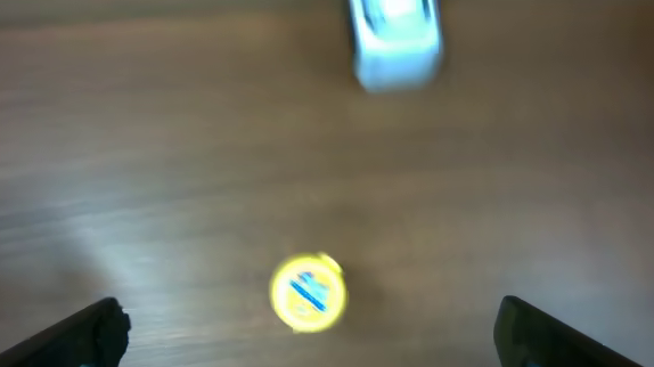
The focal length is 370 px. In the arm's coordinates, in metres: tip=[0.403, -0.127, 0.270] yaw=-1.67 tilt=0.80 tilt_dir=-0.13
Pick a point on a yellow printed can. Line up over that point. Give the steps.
Yellow printed can: at (309, 295)
Going straight down, the gripper lands at: (301, 319)
Gap right in the image ≈ 0.006 m
Gap up in the image ≈ 0.016 m
Image right, in the arm's axes = (cos(yaw), sin(yaw)) = (cos(-1.67), sin(-1.67)) = (-0.099, -0.995)
Image up, in the arm's axes = (-sin(yaw), cos(yaw)) = (0.995, -0.099)
Move = gap right × image right + gap up × image up = 0.006 × (-0.099, -0.995) + 0.016 × (0.995, -0.099) = (0.015, -0.008) m
New position = tip + move = (0.403, -0.127) + (0.015, -0.008) = (0.418, -0.135) m
Length of the move = √(0.015² + (-0.008)²) = 0.017 m
Lined up to begin with (within 0.02 m)? 0.017 < 0.02, so yes
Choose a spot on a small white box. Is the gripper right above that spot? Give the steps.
Small white box: at (393, 5)
Going straight down, the gripper lands at: (301, 319)
Gap right in the image ≈ 0.093 m
Gap up in the image ≈ 0.311 m
Image right, in the arm's axes = (cos(yaw), sin(yaw)) = (cos(-1.67), sin(-1.67)) = (-0.099, -0.995)
Image up, in the arm's axes = (-sin(yaw), cos(yaw)) = (0.995, -0.099)
Move = gap right × image right + gap up × image up = 0.093 × (-0.099, -0.995) + 0.311 × (0.995, -0.099) = (0.300, -0.123) m
New position = tip + move = (0.403, -0.127) + (0.300, -0.123) = (0.703, -0.250) m
Length of the move = √(0.300² + (-0.123)²) = 0.324 m
Lined up (within 0.02 m)? 0.324 ≥ 0.02, so no
